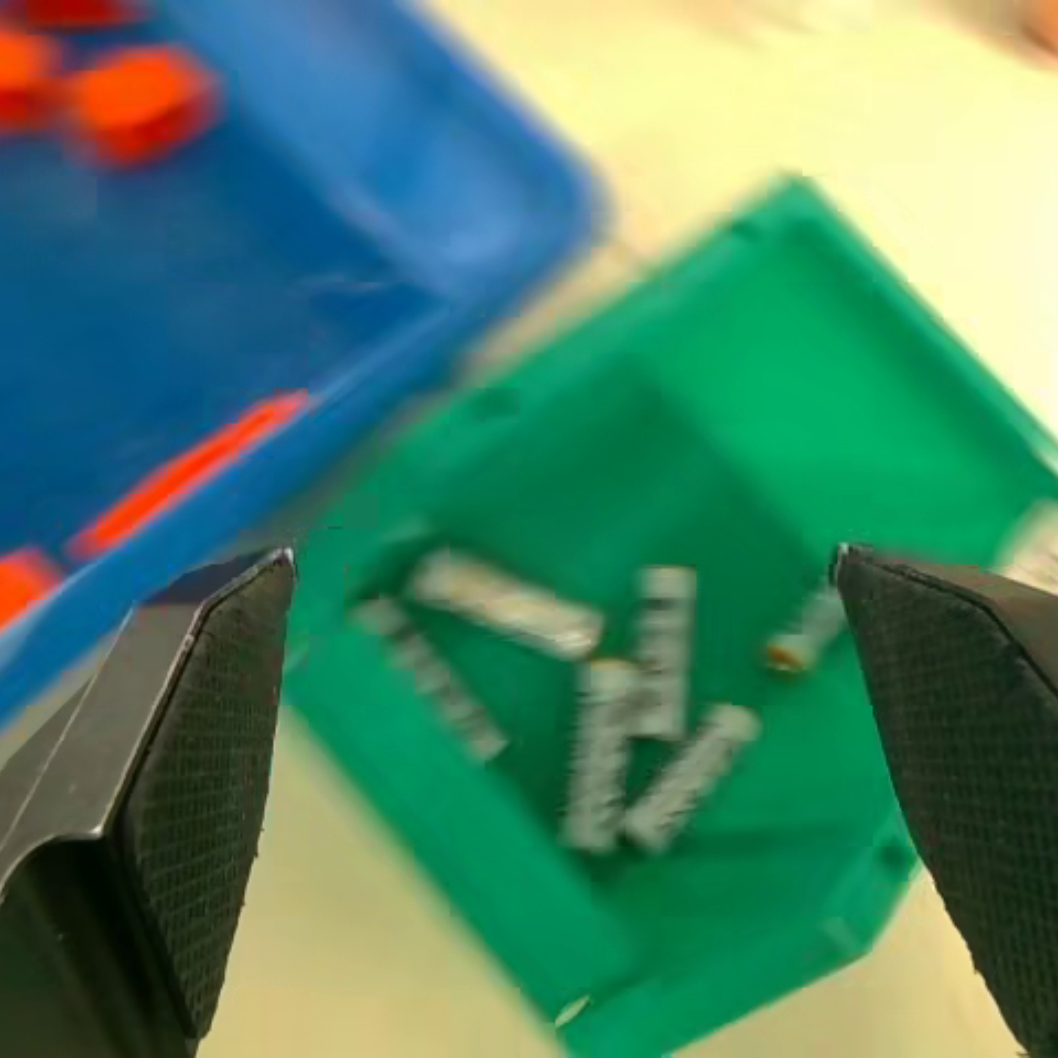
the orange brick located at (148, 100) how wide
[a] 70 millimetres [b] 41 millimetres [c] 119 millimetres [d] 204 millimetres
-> [b]
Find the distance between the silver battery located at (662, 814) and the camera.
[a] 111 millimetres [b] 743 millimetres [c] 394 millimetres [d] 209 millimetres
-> [d]
